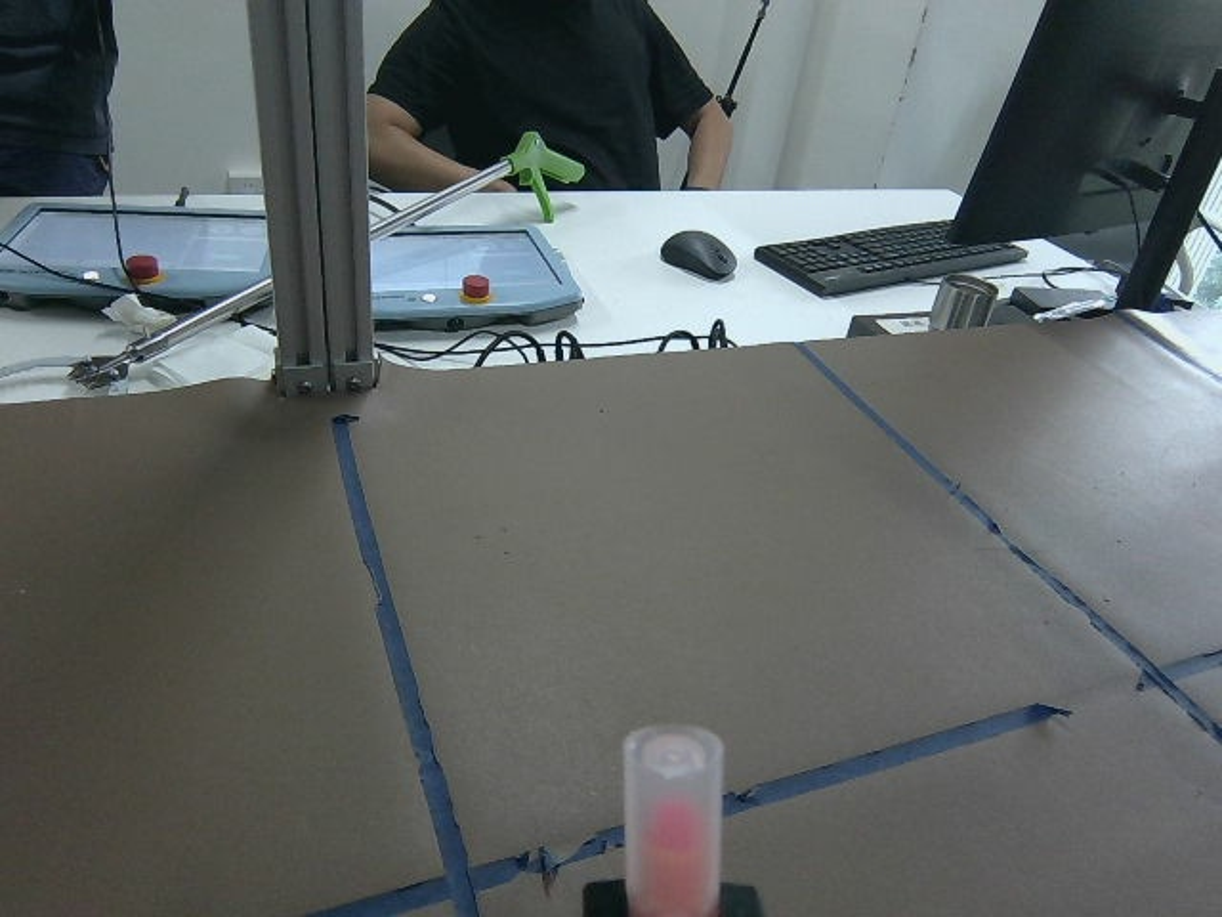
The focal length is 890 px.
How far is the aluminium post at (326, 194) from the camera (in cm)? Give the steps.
Real span ≈ 6.0 cm
Endpoints: (263, 198), (366, 193)
Span in the image = √((366 − 263)² + (198 − 193)²) = 103 px
Depth = focal length × real span ÷ span in the image = 890 × 6.0 ÷ 103 = 51.8 cm
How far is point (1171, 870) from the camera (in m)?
0.395
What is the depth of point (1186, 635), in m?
0.530
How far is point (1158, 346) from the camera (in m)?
0.891
